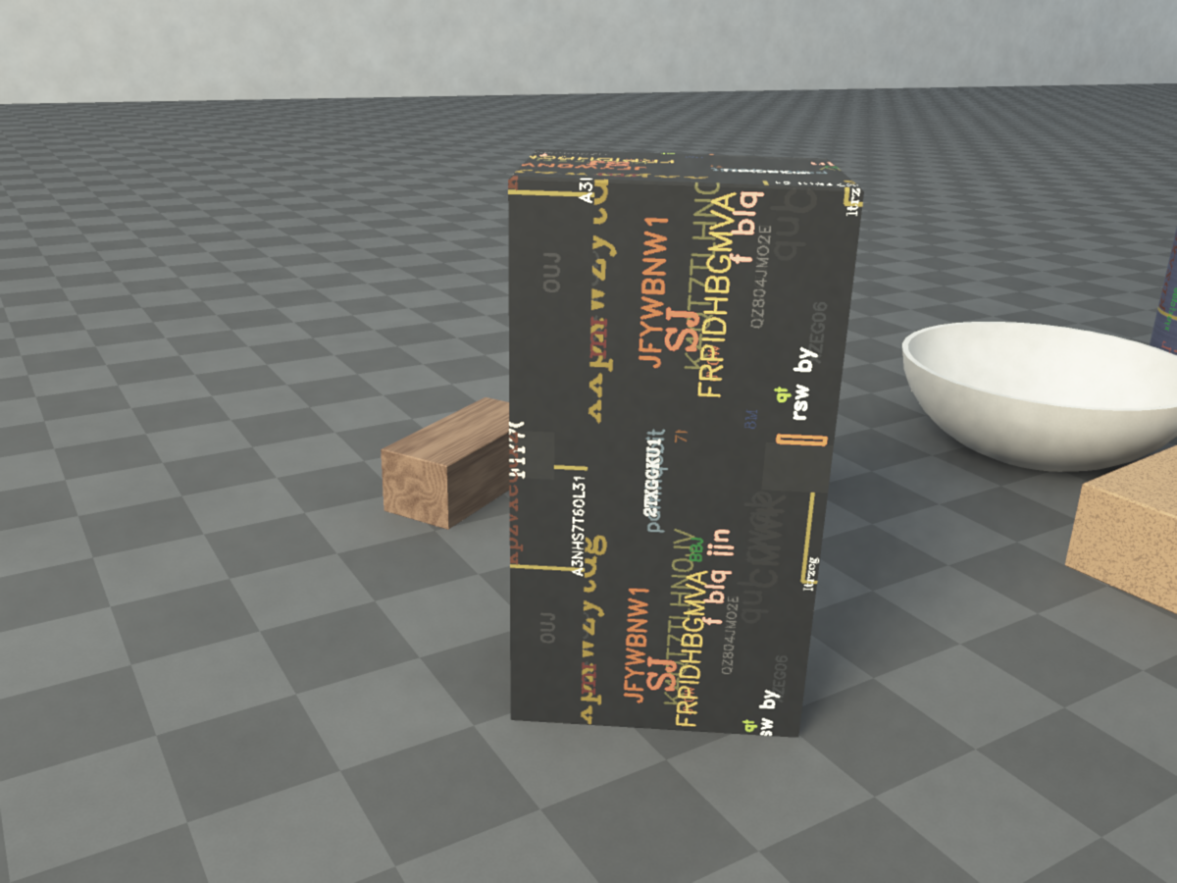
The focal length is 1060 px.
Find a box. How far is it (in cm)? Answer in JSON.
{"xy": [672, 432], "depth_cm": 30.1}
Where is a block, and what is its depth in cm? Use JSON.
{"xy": [449, 466], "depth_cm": 45.6}
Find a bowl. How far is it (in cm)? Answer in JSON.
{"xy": [1044, 378], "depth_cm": 61.8}
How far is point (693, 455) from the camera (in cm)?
30.3
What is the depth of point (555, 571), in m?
0.320
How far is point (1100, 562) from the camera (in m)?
0.435
